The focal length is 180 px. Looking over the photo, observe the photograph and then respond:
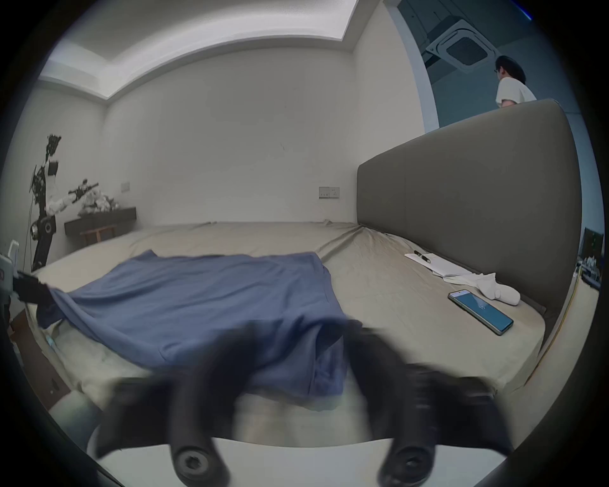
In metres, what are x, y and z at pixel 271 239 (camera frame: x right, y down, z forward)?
(-0.155, -0.019, 0.829)

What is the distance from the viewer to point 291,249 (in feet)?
2.192

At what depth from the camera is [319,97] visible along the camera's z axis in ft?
4.080

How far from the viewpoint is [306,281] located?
0.377 metres

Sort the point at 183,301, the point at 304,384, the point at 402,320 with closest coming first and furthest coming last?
1. the point at 304,384
2. the point at 402,320
3. the point at 183,301

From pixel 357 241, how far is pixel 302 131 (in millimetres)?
1095

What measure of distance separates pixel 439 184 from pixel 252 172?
4.318ft

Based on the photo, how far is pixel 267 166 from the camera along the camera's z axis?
137.4cm

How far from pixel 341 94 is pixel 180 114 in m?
1.538

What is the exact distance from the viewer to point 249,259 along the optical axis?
0.508m

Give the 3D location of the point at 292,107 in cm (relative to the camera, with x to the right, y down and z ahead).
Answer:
(-10.7, -117.6, 125.6)

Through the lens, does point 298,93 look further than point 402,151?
Yes

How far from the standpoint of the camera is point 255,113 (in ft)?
4.090

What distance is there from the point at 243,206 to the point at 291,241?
2.755 ft

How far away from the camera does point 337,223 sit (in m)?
1.444

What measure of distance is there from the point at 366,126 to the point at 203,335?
1.771m

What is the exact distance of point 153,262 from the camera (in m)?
0.466

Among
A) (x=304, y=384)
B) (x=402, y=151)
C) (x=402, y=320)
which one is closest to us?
(x=304, y=384)

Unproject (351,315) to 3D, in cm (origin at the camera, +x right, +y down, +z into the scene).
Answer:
(7.9, 12.0, 28.3)

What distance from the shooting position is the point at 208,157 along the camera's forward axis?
1304 mm

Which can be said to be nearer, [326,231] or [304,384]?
[304,384]

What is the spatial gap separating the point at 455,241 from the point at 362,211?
3.008ft

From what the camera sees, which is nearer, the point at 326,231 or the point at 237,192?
the point at 326,231
